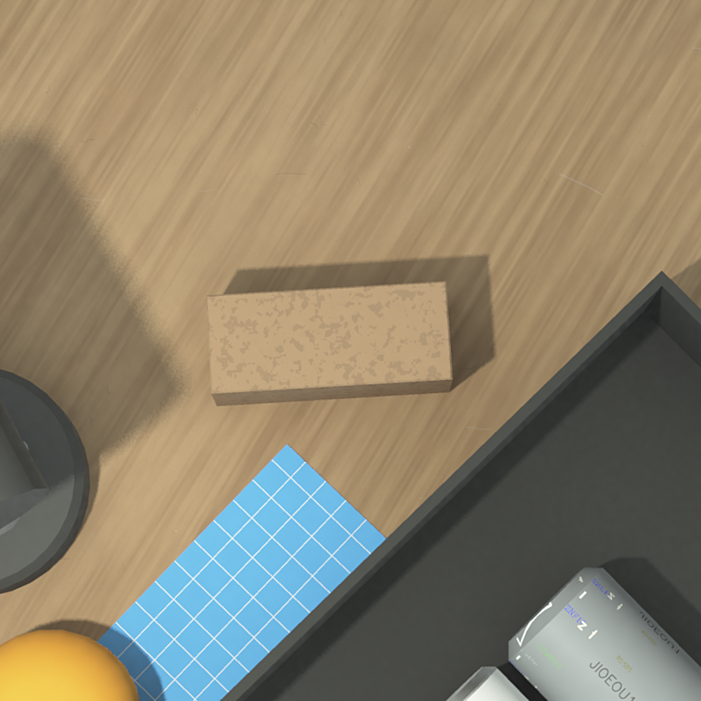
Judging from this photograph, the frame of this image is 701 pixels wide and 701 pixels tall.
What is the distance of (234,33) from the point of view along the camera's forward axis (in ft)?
4.028

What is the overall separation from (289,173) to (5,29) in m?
0.158

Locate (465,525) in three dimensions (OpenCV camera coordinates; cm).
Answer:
(5.5, 8.3, 118.8)

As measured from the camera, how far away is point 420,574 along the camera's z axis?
118.5cm

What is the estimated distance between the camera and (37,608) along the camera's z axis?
1.187 meters

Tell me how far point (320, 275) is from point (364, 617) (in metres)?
0.167

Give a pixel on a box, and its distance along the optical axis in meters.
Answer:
(329, 343), 1.155 meters

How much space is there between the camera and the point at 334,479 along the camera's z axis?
119.6 centimetres

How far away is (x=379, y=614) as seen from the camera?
1182 millimetres

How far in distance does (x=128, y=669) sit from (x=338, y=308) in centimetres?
20.0

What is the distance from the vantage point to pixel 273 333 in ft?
3.793

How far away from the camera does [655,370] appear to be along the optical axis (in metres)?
1.199

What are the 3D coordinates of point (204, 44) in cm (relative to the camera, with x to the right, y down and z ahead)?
(-7.2, -15.1, 122.7)

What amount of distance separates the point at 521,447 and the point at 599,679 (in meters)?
0.130

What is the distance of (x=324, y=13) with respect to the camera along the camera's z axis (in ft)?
4.032
